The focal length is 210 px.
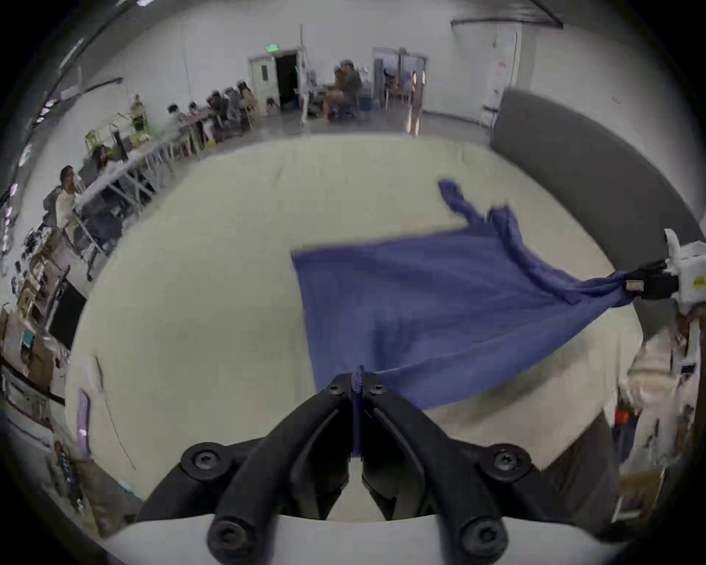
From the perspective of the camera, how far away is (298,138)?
93.5cm

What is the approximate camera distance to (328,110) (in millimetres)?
3051

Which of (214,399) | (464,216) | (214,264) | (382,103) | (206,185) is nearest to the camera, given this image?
(214,399)

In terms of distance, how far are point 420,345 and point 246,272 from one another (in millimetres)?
328

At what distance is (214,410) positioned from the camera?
0.22 metres

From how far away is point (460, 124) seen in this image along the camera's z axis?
445.5cm

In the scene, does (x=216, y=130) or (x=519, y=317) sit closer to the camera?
(x=519, y=317)

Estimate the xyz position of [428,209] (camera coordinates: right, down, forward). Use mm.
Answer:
(194, -192, 500)

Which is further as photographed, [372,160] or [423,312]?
[372,160]

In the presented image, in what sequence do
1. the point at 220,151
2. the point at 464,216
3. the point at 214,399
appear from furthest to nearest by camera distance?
the point at 220,151, the point at 464,216, the point at 214,399

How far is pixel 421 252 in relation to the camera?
0.38 metres

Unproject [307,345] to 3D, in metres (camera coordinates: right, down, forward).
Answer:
(-0.064, 0.088, 0.280)

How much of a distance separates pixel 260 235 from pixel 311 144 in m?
0.69

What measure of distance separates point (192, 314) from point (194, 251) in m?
0.19

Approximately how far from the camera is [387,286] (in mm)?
335

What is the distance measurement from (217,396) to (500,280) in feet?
1.65

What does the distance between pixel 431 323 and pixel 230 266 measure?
1.261 feet

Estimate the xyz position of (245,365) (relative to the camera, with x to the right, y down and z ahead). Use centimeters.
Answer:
(-15.6, 11.8, 26.3)

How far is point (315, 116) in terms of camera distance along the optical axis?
340.2cm

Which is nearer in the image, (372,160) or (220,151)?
(372,160)

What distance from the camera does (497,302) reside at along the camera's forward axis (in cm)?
29.8

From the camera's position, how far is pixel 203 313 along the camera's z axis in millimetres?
311

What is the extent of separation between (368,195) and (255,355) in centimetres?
46.6
